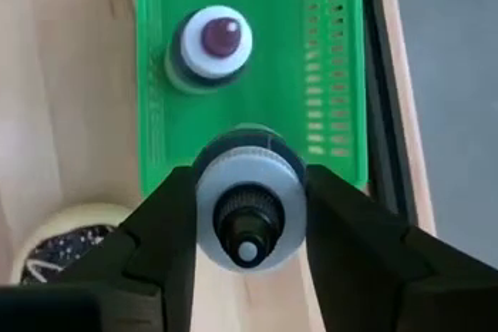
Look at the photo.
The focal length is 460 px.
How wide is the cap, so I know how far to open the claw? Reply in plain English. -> It measures about 1.5 centimetres.
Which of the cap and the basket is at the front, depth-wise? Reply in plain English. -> Closer: the cap
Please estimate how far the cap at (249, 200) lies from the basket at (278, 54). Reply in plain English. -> That's roughly 19.6 centimetres.
